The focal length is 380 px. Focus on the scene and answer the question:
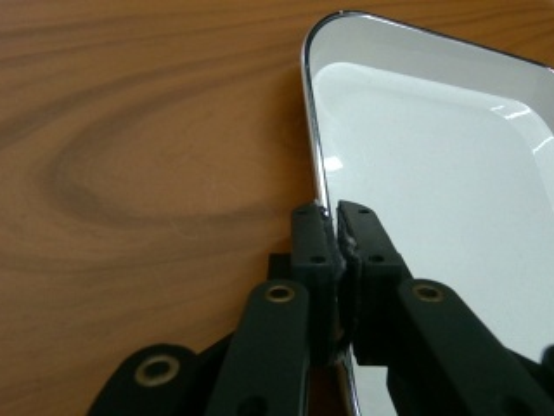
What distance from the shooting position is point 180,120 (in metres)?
0.12

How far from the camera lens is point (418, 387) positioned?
60 millimetres

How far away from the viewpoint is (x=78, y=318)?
3.52 inches

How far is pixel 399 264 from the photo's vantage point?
0.237 feet

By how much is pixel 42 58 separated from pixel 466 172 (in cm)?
15.2

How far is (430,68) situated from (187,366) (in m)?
0.16

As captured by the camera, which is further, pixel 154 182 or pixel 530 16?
pixel 530 16

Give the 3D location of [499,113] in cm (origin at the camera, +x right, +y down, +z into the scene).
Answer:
(10.7, -4.5, 17.4)

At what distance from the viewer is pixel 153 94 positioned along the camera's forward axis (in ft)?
0.38

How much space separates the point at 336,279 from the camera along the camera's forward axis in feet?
0.25

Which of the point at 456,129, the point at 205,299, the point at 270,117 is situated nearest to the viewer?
the point at 205,299

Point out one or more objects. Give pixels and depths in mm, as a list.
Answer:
- plate [470, 200]: 142 mm
- tray [449, 184]: 141 mm

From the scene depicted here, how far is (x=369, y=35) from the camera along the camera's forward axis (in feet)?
0.46

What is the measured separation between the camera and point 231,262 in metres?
0.11

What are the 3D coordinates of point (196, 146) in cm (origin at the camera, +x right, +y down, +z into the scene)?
(-2.4, -1.9, 11.5)

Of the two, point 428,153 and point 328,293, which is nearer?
point 328,293

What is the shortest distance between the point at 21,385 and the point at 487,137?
0.18 meters

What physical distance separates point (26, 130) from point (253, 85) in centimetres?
6.8
